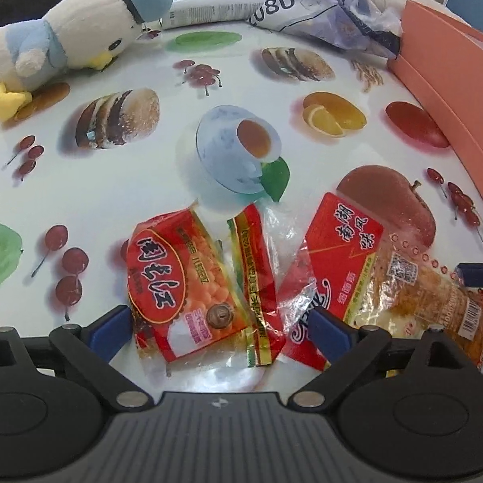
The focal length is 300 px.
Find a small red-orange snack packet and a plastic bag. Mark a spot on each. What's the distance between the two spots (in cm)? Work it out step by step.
Small red-orange snack packet: pixel (185, 302), depth: about 14.3 cm
Plastic bag: pixel (260, 257), depth: about 16.2 cm
Gap across the image: about 4.4 cm
Depth gap = 16.2 - 14.3 = 1.9 cm
Straight-line distance = sqrt(gap across the image^2 + depth gap^2) = sqrt(4.4^2 + 1.9^2) = 4.8 cm
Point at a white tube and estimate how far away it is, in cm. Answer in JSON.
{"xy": [192, 8], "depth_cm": 34.9}
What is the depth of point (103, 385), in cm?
6.4
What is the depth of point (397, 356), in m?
0.08
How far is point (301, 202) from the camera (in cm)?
20.0
